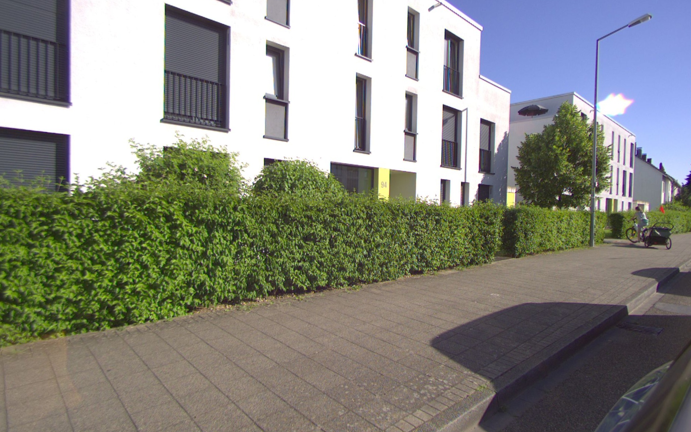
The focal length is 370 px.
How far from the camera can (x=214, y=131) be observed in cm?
832

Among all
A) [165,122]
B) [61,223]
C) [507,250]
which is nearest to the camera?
[61,223]

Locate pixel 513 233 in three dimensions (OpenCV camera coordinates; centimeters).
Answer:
(500, 49, 1111)

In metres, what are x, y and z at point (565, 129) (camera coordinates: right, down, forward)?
(10.17, -3.83, 17.22)

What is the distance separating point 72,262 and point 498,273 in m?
7.50

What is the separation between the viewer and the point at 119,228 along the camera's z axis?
3951 mm

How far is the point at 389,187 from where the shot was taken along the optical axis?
40.7 feet

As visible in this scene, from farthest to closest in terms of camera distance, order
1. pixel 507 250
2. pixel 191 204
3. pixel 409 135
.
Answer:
pixel 409 135
pixel 507 250
pixel 191 204

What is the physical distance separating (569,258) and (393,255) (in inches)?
272

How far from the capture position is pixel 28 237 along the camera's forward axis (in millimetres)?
3511

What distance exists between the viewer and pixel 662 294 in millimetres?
7328

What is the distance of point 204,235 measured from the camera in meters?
4.62

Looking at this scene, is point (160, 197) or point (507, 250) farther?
point (507, 250)

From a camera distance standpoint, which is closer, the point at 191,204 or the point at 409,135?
the point at 191,204

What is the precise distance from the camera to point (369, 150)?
11566 millimetres

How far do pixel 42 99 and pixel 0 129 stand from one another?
0.81 metres

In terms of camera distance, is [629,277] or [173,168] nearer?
[173,168]

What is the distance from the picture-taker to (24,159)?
6.28 meters

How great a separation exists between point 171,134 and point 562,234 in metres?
13.1

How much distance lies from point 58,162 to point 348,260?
553 cm

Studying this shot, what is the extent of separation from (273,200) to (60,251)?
2.52 metres

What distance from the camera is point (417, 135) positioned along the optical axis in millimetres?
13384

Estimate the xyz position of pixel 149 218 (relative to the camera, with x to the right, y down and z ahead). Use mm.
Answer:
(-2219, 32, 4122)
